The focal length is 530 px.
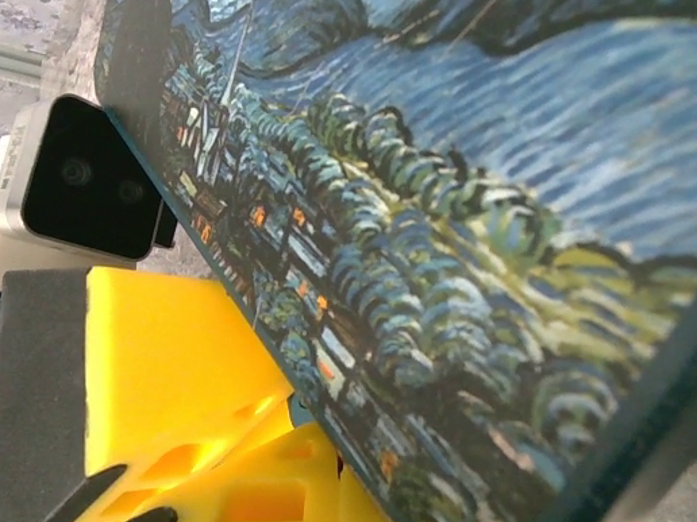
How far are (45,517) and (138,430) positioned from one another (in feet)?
0.071

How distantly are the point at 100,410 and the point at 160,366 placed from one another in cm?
1.1

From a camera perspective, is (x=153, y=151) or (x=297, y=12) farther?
(x=153, y=151)

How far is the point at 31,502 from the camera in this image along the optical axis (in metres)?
0.084

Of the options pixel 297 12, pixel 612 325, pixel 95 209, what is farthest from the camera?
pixel 95 209

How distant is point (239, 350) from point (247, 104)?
0.040m

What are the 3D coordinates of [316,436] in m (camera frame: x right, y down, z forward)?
(-0.005, 0.028, 0.084)

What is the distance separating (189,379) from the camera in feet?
0.274

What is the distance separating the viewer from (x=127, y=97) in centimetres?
12.2

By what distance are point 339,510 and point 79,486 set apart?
0.042m

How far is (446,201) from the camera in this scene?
0.045m

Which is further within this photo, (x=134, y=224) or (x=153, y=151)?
(x=134, y=224)

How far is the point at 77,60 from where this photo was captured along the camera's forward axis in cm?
52.8

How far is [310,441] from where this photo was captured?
83 mm

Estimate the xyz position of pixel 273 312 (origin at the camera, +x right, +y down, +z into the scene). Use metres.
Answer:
(-0.010, 0.007, 0.069)

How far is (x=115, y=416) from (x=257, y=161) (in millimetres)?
44

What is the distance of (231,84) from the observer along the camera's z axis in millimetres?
81

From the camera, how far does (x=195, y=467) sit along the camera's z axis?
0.094 metres

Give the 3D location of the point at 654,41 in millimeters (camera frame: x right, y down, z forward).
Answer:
(19, -14, 34)

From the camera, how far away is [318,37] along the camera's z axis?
0.204 ft

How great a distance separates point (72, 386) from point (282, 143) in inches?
2.15

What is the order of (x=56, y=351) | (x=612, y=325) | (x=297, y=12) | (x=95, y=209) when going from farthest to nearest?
1. (x=95, y=209)
2. (x=56, y=351)
3. (x=297, y=12)
4. (x=612, y=325)

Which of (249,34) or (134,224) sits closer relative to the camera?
(249,34)
